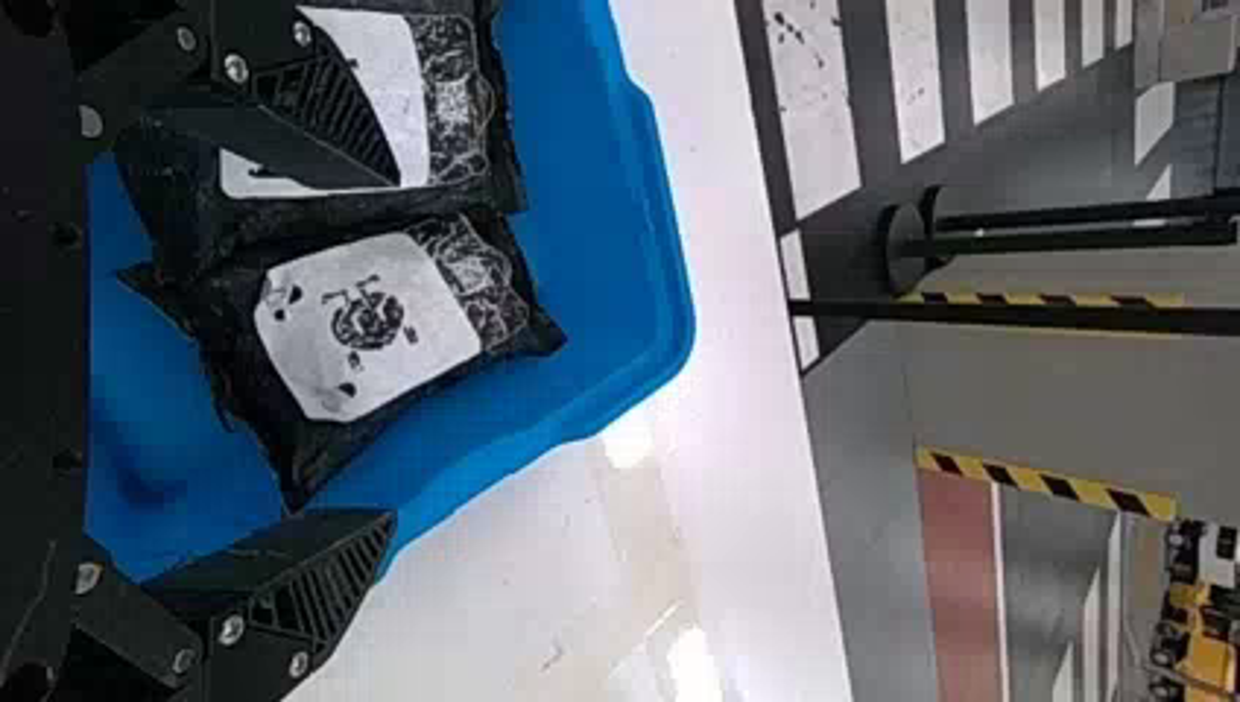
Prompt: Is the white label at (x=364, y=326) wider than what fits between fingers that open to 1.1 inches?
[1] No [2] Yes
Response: 2

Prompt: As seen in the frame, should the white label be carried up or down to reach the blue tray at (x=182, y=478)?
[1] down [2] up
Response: 1

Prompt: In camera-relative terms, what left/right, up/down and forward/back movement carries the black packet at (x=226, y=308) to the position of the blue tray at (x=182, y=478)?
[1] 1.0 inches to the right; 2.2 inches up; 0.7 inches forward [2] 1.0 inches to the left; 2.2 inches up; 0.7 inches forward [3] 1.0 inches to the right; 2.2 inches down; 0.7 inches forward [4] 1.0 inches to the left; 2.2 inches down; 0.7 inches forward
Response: 4

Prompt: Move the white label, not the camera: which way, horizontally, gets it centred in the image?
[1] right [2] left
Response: 1

